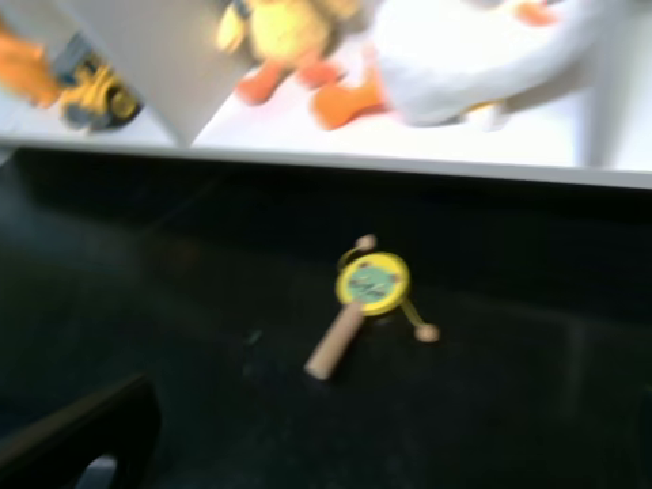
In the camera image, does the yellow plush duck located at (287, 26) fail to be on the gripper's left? no
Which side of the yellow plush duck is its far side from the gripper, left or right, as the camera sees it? left
